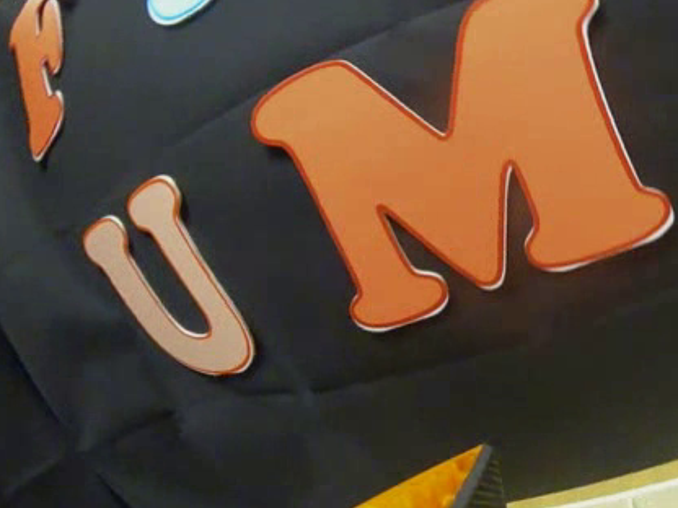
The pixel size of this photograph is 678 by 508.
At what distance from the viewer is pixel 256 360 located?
700mm

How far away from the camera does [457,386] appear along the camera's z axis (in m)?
0.592

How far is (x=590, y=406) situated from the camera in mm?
536

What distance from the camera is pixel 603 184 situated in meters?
0.417

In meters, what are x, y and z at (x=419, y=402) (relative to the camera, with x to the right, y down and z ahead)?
(0.087, 0.207, 0.626)

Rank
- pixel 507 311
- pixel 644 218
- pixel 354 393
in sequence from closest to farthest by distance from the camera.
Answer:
pixel 644 218
pixel 507 311
pixel 354 393

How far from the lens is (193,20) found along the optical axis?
555mm

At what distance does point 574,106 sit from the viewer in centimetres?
40.3

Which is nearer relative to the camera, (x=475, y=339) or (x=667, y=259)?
(x=667, y=259)

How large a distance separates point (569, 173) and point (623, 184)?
5.1cm

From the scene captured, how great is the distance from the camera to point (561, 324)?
50.2 cm

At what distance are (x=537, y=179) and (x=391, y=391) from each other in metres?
0.350

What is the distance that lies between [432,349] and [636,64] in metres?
0.401

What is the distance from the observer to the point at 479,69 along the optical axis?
431 millimetres

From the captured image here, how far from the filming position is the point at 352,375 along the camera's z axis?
647 millimetres

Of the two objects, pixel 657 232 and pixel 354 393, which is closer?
pixel 657 232

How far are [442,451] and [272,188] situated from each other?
431 mm

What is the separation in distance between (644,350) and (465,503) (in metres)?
0.471

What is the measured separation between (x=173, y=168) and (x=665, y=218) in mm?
569

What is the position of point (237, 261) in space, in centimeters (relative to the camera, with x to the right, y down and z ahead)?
(-13.0, 1.1, 64.2)

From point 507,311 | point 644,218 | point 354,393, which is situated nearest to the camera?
point 644,218

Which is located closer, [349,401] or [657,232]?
[657,232]

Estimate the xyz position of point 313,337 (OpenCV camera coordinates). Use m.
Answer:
(-0.036, 0.113, 0.643)
